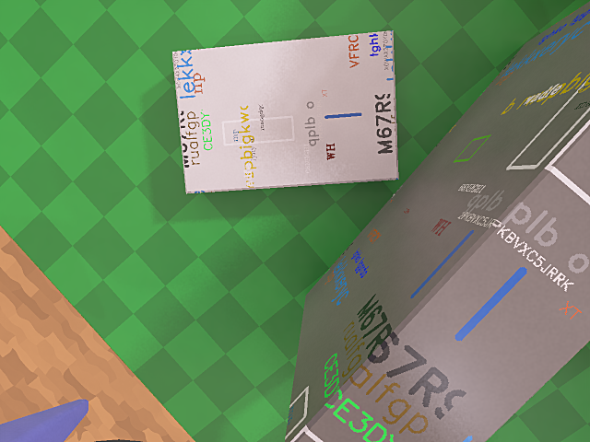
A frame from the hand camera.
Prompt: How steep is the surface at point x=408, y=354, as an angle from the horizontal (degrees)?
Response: About 0 deg

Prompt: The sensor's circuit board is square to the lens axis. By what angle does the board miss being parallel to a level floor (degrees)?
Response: About 8 deg

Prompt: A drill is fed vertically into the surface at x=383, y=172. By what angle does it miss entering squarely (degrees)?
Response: About 0 deg

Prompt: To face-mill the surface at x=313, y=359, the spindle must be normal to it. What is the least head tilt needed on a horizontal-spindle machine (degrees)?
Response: About 0 deg

